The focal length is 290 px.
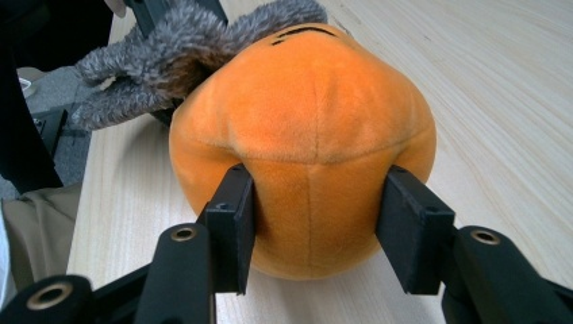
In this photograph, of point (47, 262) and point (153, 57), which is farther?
point (47, 262)

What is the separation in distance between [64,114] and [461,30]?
148.6 centimetres

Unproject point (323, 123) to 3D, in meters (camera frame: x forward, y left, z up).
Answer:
(0.079, -0.010, 0.010)

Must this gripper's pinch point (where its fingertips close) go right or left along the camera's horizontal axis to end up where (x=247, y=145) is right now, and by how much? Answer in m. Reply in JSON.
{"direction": "left", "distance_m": 0.019}

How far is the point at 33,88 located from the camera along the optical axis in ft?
4.50

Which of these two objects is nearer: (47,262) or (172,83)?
(172,83)

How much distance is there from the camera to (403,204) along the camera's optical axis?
0.251ft

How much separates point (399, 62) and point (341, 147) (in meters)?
0.26

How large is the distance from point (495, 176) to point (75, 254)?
0.27 metres

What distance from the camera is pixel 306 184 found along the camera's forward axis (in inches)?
3.18

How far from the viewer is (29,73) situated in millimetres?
1351

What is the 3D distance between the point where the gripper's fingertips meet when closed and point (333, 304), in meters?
0.08

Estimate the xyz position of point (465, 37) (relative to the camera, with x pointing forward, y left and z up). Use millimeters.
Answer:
(329, -202, 141)

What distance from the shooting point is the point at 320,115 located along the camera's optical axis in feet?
0.26

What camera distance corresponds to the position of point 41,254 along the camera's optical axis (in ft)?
0.83

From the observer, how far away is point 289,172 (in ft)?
0.26

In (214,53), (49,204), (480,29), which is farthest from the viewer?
(480,29)

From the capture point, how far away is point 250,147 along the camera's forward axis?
0.08m

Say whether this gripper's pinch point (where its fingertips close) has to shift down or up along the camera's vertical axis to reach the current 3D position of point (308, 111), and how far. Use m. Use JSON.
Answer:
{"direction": "up", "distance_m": 0.020}

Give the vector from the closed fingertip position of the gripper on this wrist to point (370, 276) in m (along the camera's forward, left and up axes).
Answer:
(0.048, -0.037, -0.056)

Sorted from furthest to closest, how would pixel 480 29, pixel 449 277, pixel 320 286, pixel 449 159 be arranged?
pixel 480 29 > pixel 449 159 > pixel 320 286 > pixel 449 277

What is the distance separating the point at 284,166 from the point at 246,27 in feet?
0.29

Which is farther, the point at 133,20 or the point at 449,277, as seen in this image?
the point at 133,20

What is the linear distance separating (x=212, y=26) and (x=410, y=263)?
107 millimetres

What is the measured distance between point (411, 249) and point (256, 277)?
0.11 meters

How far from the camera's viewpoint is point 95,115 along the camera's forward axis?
0.572ft

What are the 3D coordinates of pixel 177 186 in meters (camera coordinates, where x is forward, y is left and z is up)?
(0.200, 0.074, -0.017)
